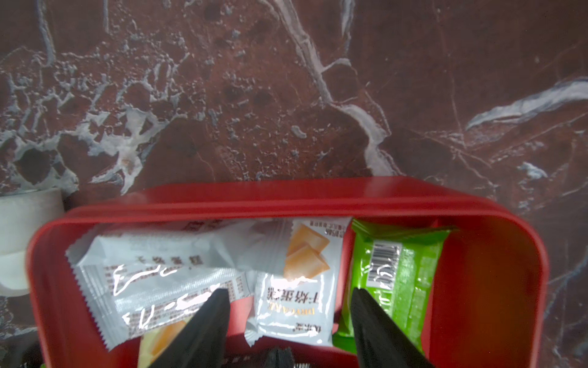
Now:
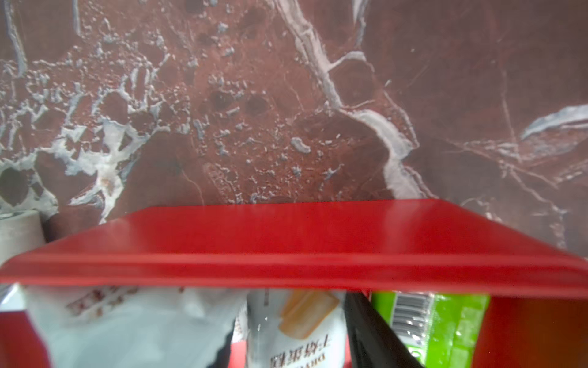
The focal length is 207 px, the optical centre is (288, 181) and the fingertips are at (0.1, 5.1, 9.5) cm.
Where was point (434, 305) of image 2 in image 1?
[401, 255]
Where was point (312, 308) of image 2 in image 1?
[305, 262]
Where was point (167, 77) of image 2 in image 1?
[187, 72]
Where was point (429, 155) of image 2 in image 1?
[399, 142]
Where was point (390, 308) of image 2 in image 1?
[368, 259]
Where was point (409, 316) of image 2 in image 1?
[382, 264]
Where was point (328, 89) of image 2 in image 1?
[321, 87]
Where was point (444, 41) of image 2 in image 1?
[409, 54]
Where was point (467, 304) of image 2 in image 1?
[425, 254]
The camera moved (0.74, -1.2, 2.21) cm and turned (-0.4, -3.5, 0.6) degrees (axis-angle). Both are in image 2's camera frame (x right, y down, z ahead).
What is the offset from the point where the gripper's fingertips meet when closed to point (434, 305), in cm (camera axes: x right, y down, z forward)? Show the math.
In image 1: (401, 255)
Lens distortion: small
With the camera's turn undone = (401, 255) rotated by (0.4, 3.5, -0.6) degrees = (418, 255)
Parallax in y = 255 - 305 = -50 px
Pixels from centre = 255 - 181 = 74 px
Depth = (focal length * move down - pixels from centre * move ahead) / parallax = (207 * (-1.2) - 74 * 2.21) / (-50) = (-248.4 - 163.54) / (-50) = -411.94 / (-50) = 8.2 cm
Right of the camera ≈ 5.8 cm
Down from the camera ≈ 4.6 cm
From the fingertips = (right, down, depth) - fingertips = (5.8, 4.6, 8.2) - (0.1, 5.1, 9.5) = (5.7, -0.5, -1.3) cm
Would closing now pinch that exact spot? no
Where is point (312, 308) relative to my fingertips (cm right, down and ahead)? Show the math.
In image 1: (305, 262)
Lens distortion: small
With the camera's turn undone = (305, 262) rotated by (0.4, 3.5, -0.6) degrees = (319, 261)
Parallax in y = 261 - 308 = -47 px
Pixels from centre = 261 - 181 = 80 px
Depth = (focal length * move down - pixels from centre * move ahead) / parallax = (207 * (-1.2) - 80 * 2.21) / (-47) = (-248.4 - 176.8) / (-47) = -425.2 / (-47) = 9.0 cm
Right of the camera ≈ 1.0 cm
Down from the camera ≈ 5.2 cm
From the fingertips = (right, down, depth) - fingertips = (1.0, 5.2, 9.0) - (0.1, 5.1, 9.5) = (0.9, 0.1, -0.5) cm
Would closing now pinch that exact spot? yes
